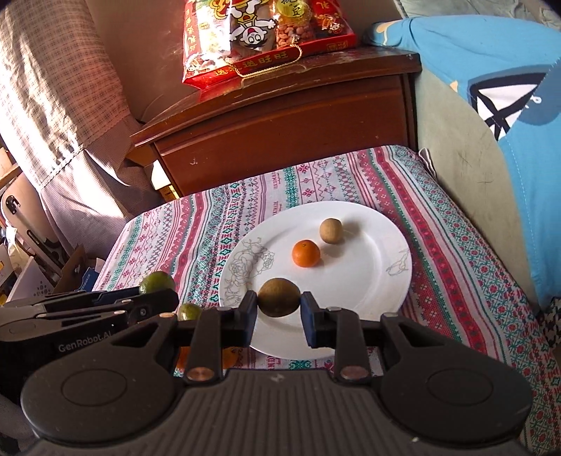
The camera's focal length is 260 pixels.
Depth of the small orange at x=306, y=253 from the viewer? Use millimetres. It's 265mm away.
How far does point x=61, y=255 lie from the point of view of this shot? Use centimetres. Maybe 68.4cm.
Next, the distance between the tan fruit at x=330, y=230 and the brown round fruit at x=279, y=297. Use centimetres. 15.6cm or so.
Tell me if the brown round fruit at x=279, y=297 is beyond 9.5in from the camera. No
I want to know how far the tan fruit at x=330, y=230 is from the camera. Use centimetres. 27.8cm or so.
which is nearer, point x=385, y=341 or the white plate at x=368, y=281 It looks like point x=385, y=341 is nearer.
